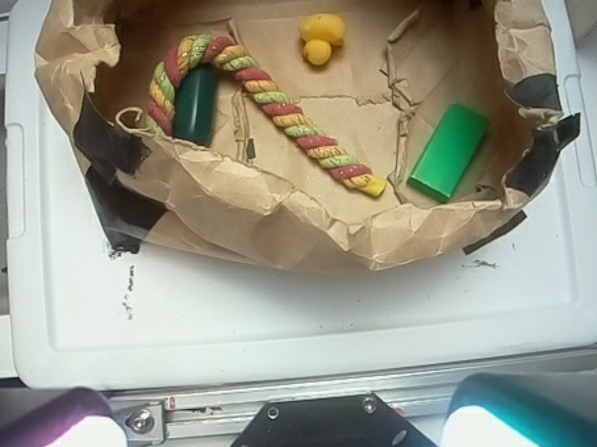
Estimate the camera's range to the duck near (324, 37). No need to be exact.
30 cm
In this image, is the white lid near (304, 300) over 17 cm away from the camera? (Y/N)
Y
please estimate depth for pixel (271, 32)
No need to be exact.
32 cm
